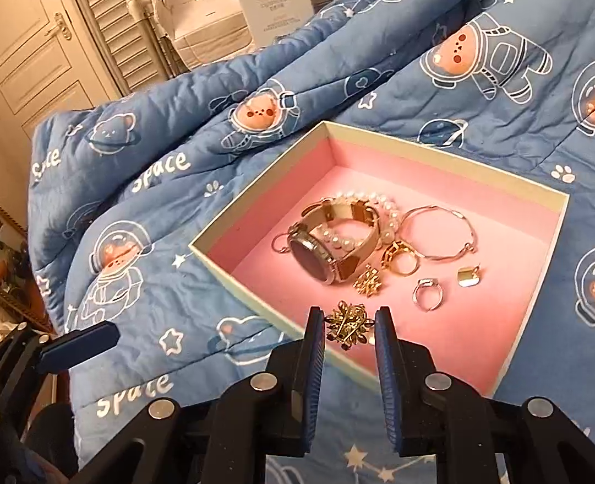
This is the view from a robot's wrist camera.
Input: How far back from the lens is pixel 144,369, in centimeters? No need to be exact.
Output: approx. 22 centimeters
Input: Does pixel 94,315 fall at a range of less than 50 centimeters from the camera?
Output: yes
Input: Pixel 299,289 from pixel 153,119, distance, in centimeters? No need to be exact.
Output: approx. 23 centimeters
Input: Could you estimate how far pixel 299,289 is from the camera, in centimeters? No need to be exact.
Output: approx. 23 centimeters
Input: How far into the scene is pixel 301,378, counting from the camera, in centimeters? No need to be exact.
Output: approx. 8 centimeters
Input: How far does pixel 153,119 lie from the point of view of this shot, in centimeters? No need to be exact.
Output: approx. 31 centimeters
